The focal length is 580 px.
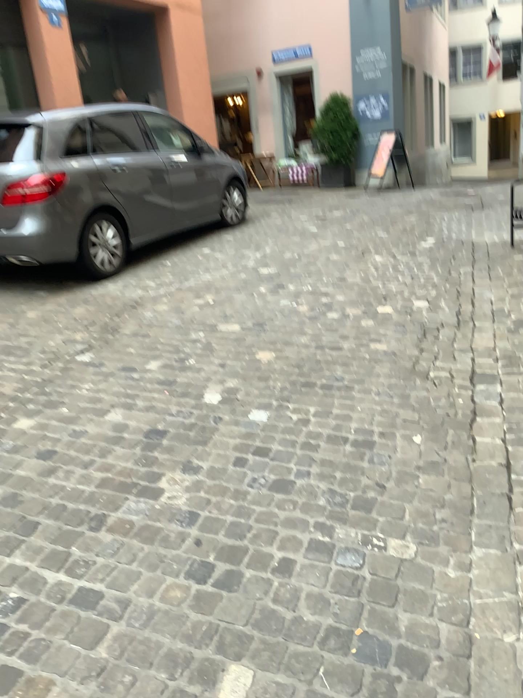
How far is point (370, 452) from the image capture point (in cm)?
248

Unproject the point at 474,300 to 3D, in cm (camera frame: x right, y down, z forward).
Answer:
(159, -31, 429)

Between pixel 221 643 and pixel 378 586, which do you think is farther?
pixel 378 586

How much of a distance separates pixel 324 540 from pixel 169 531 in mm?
551

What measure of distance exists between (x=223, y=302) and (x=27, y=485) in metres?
2.49

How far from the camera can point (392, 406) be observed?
2.85 m

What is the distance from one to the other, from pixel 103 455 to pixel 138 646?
41.3 inches

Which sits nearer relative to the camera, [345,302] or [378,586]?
[378,586]

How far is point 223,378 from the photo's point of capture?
3.23 metres

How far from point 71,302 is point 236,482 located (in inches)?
125

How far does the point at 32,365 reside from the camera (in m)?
3.58

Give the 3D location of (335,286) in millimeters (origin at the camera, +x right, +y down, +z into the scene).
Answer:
(624, -459, 4828)

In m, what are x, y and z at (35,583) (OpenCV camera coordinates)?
(-0.73, 0.79, 1.88)

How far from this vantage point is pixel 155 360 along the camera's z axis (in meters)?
3.54

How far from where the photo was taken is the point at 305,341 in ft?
12.2

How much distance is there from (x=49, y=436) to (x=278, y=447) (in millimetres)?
1095

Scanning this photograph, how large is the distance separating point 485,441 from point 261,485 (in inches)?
39.7

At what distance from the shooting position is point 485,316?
13.0 ft

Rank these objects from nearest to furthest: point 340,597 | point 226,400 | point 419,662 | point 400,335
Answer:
1. point 419,662
2. point 340,597
3. point 226,400
4. point 400,335

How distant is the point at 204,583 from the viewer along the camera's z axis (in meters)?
1.84

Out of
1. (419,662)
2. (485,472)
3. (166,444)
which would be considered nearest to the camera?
(419,662)

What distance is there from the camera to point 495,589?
177 cm

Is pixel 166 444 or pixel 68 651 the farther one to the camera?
pixel 166 444
